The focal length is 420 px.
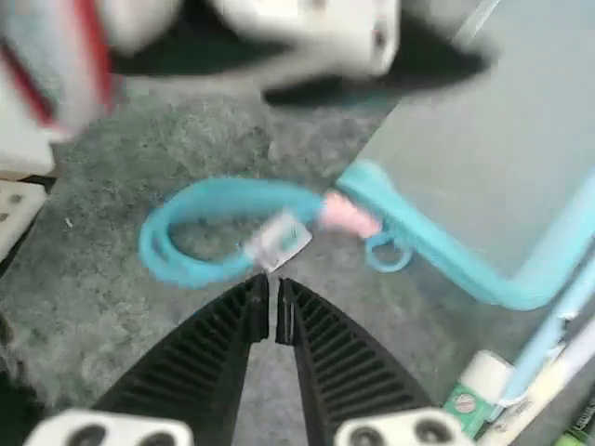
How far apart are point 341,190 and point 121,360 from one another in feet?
0.463

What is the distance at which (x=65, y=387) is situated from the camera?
20.8 cm

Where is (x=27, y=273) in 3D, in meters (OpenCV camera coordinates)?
(-0.135, 0.024, 0.205)

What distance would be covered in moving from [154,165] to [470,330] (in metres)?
0.188

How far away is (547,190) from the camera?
0.766 feet

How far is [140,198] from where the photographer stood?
210 mm

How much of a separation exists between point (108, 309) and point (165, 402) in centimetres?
14.6

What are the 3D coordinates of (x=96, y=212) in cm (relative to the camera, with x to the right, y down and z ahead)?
(-10.3, -0.5, 20.8)

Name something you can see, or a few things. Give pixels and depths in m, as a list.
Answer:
- white tag (276, 240): 0.218 m
- blue strap (232, 195): 0.215 m

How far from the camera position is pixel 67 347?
0.208 meters

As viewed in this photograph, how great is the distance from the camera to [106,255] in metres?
0.209

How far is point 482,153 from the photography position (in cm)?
23.0

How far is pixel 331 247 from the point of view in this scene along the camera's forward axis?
221 millimetres

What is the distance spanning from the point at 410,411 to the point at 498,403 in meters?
0.176

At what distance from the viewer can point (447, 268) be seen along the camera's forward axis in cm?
22.7
